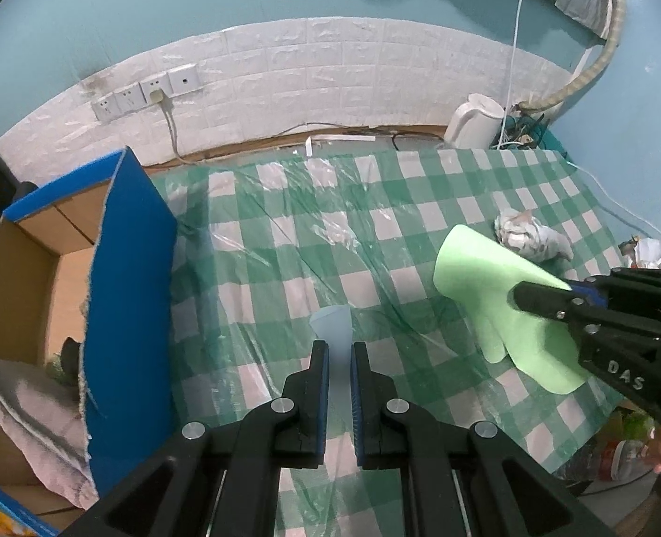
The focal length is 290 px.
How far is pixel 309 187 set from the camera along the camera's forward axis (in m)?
0.295

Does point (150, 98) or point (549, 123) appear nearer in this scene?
point (150, 98)

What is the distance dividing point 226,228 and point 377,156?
18.5cm

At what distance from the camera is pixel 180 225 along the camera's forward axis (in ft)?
0.868

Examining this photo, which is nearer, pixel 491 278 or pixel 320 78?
pixel 491 278

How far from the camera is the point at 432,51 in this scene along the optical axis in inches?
24.20

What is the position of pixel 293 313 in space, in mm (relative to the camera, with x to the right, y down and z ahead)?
(-31, 38, 239)

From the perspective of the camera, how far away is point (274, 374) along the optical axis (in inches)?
8.27

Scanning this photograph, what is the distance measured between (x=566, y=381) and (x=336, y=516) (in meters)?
0.191

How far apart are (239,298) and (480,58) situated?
0.951 m

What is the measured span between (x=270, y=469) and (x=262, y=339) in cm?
17.0

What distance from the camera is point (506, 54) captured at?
60.0cm

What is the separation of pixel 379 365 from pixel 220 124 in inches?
31.59

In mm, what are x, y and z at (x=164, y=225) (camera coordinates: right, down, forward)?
(-154, -41, 234)

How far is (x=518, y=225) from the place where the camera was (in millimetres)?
266

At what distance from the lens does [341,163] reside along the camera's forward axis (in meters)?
0.305

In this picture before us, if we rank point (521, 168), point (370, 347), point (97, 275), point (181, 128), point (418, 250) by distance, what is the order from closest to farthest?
point (97, 275) → point (370, 347) → point (418, 250) → point (521, 168) → point (181, 128)

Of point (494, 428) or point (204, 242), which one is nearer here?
point (494, 428)

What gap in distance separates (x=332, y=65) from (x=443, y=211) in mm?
598

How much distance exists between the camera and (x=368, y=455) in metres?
0.064

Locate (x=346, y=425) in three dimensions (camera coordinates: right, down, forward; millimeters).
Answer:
(12, 122, 201)

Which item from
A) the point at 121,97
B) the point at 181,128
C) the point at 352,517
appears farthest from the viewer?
the point at 181,128

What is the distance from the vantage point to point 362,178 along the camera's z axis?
304 mm
